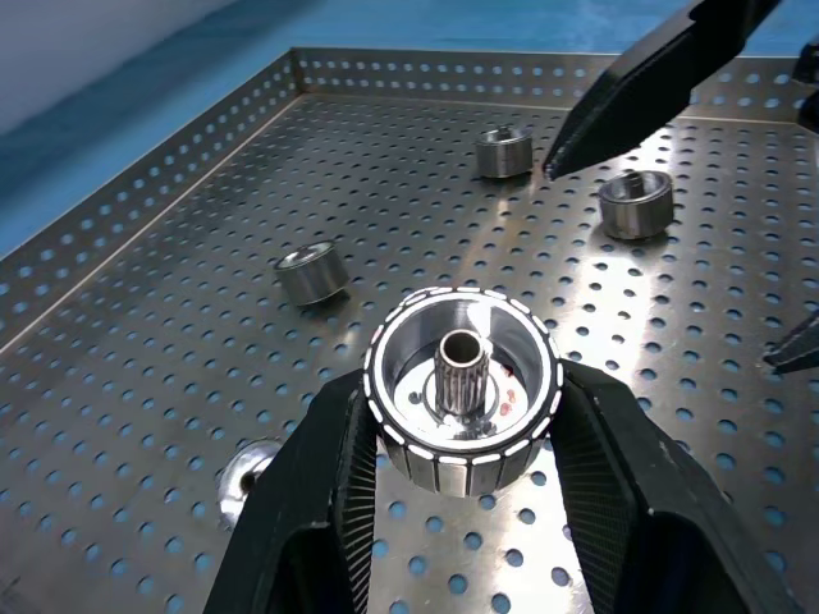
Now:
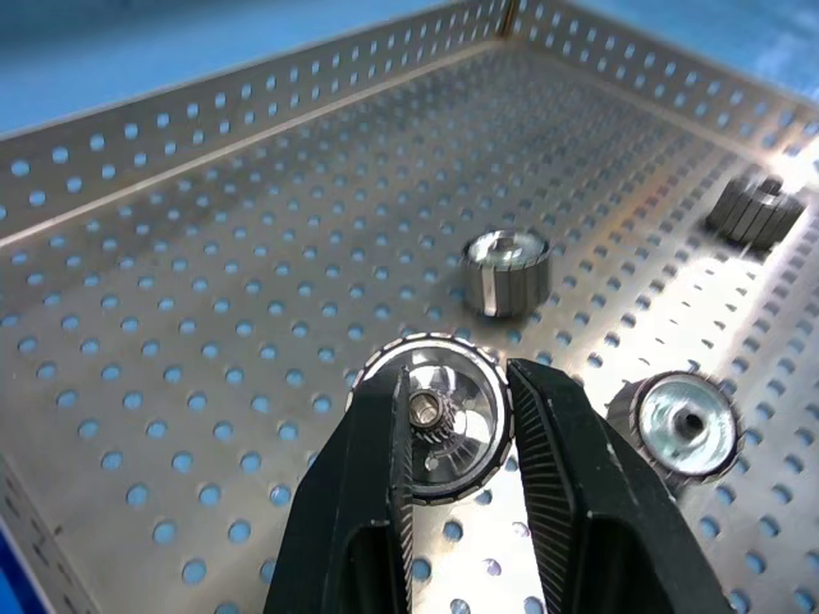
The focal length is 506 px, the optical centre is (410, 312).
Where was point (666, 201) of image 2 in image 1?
[445, 169]
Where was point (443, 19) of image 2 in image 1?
[238, 102]
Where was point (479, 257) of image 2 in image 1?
[284, 267]
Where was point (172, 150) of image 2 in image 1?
[48, 290]
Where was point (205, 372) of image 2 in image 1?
[105, 436]
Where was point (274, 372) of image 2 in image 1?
[155, 416]
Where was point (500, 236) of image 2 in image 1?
[304, 248]
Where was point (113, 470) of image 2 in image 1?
[49, 526]
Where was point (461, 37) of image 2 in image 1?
[262, 108]
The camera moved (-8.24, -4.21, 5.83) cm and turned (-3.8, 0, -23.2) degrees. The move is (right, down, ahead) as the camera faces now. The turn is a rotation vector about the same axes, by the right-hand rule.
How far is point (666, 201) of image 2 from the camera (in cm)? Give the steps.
In image 1: (445, 169)
Lens distortion: small
Without the rotation = (445, 169) rotated by (3.8, 0, 23.2) degrees = (507, 159)
Shift in x = 507 - 666 = -159 px
Pixels from centre = 507 - 410 = 97 px
Depth = (focal length * move right - pixels from centre * move ahead) / shift = (506 * (-8.24) - 97 * 5.83) / (-159) = (-4169.44 - 565.51) / (-159) = -4734.95 / (-159) = 29.8 cm
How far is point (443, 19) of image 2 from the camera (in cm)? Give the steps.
In image 1: (238, 102)
Lens distortion: small
Without the rotation = (238, 102) rotated by (3.8, 0, 23.2) degrees = (339, 9)
Shift in x = 339 - 443 = -104 px
Pixels from centre = 339 - 410 = -71 px
Depth = (focal length * move right - pixels from centre * move ahead) / shift = (506 * (-8.24) - (-71) * 5.83) / (-104) = (-4169.44 - (-413.93)) / (-104) = -3755.51 / (-104) = 36.1 cm
